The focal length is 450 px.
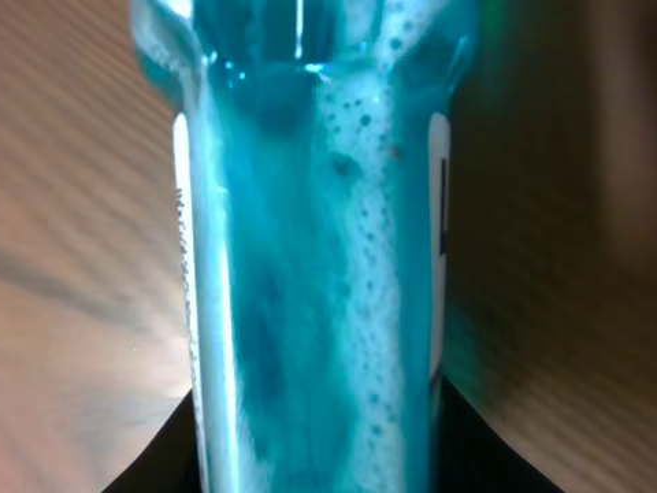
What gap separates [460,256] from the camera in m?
0.119

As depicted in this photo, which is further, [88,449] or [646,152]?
[88,449]

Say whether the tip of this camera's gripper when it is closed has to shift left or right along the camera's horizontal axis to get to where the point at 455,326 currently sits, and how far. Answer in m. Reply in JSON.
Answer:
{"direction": "right", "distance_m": 0.039}

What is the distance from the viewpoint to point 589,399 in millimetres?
115

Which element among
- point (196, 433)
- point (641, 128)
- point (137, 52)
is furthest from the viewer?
point (137, 52)

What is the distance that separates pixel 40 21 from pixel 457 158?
14.1cm

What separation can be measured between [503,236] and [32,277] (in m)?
0.153

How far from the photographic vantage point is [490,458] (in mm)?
62

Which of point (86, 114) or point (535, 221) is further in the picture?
point (86, 114)

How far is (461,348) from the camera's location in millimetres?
121

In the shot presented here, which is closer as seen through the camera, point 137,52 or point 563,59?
point 563,59

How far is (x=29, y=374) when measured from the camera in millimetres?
153

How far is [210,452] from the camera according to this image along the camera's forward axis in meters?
0.064

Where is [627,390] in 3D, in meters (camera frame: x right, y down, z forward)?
(0.074, 0.036, 0.113)

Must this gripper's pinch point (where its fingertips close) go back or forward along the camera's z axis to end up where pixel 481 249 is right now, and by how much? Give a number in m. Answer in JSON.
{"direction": "forward", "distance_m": 0.023}

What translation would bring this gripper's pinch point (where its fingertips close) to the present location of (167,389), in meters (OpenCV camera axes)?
(-0.047, 0.012, 0.046)

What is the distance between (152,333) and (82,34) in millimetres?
99

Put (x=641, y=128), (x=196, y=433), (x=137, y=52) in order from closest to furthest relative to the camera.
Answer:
(x=196, y=433) < (x=641, y=128) < (x=137, y=52)

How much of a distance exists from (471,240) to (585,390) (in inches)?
1.86

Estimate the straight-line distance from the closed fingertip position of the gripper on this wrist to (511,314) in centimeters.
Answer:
5.9

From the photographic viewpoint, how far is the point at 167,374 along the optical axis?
5.55 inches

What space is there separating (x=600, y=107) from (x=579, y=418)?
0.078 m

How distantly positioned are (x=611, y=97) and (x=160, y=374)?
0.148 m

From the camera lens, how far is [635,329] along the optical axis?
0.367ft

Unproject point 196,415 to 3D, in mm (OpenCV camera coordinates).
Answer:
(-21, 27, 71)

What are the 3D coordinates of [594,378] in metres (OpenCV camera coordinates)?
(0.067, 0.033, 0.115)

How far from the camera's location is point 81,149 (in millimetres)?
141
